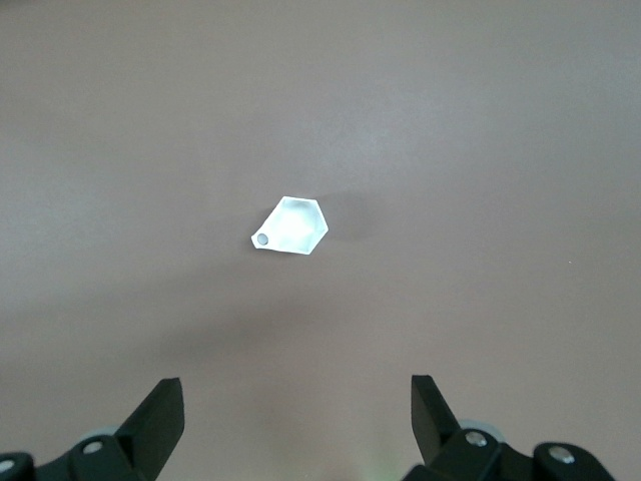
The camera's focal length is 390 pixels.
<question>is the camera less than 20 in away from the point at (352, 329)</question>
<answer>Nope.</answer>
<question>What's the camera depth reading for the point at (330, 360)?</question>
<answer>About 26.3 in.</answer>
<question>Where along the depth axis is the point at (370, 345), counting from the camera?</question>
<answer>About 26.2 in.</answer>
